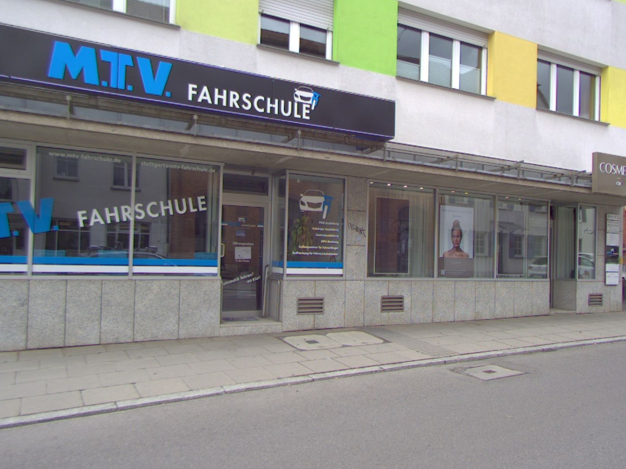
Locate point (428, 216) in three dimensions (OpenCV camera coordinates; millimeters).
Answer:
(2506, -369, 9812)

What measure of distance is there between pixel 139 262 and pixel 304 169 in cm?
310

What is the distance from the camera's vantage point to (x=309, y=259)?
31.1 feet

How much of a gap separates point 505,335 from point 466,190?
340 cm

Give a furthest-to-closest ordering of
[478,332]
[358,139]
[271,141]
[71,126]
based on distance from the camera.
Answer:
[478,332] > [358,139] > [271,141] > [71,126]

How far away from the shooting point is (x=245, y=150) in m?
6.55

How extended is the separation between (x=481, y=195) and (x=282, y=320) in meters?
5.90

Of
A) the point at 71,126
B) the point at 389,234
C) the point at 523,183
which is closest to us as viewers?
the point at 71,126

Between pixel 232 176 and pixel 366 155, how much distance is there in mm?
2603

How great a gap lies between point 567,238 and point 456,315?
4.82 metres

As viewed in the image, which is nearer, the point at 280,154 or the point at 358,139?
the point at 280,154

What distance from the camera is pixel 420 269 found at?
32.1 ft

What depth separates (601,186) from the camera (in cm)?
940

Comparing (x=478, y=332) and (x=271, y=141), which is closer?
(x=271, y=141)

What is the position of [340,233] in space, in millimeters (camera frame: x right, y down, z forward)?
(490, -18, 7948)

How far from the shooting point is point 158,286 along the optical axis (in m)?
6.76

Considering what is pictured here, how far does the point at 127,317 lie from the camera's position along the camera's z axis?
21.5ft

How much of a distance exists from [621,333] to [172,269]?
801cm

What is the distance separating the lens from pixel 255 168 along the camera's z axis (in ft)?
27.1

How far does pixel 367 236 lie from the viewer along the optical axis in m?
9.32

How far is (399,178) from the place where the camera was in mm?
8693

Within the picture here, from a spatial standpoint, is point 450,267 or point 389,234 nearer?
point 450,267

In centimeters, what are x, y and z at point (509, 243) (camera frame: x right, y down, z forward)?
(1154, 54, 2650)
